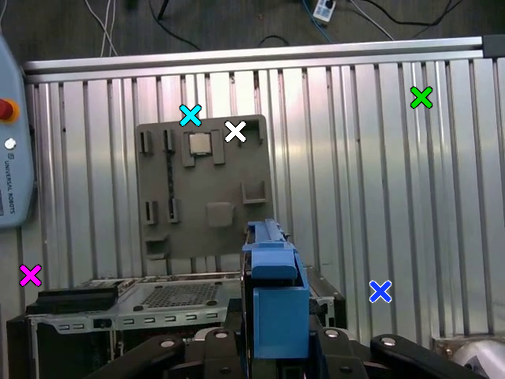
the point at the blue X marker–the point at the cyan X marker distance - 42.2 cm.
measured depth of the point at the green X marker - 51.6 cm.
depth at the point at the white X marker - 50.1 cm.
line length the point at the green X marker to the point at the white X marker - 31.5 cm.
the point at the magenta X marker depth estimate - 50.1 cm.
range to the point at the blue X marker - 50.9 cm.
